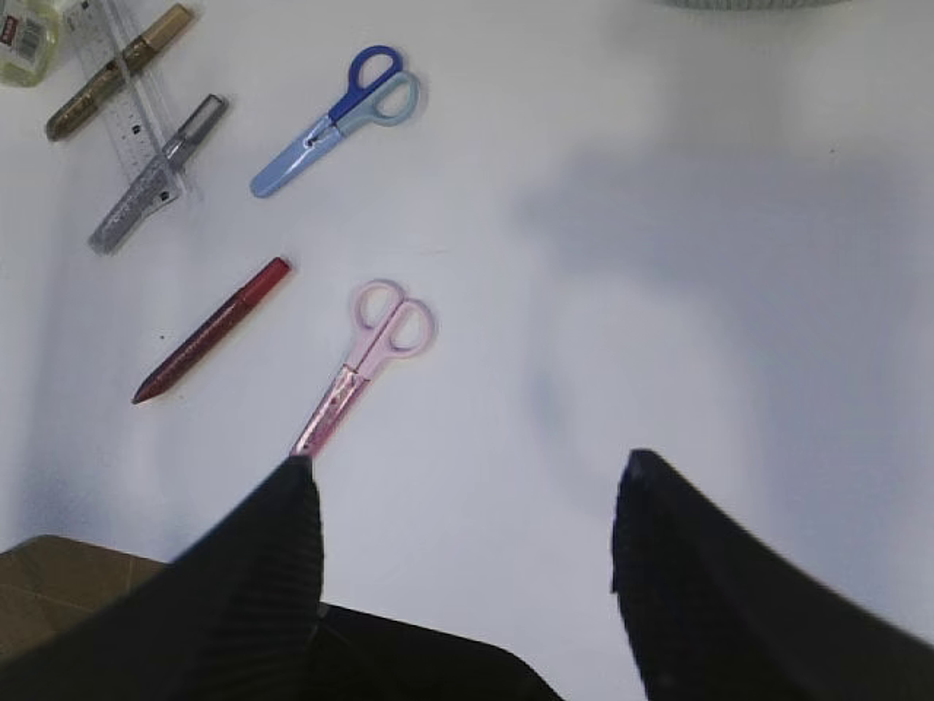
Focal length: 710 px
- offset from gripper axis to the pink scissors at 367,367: Left by 2.0 inches and down by 4.8 inches
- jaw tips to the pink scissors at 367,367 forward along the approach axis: 10.7 inches
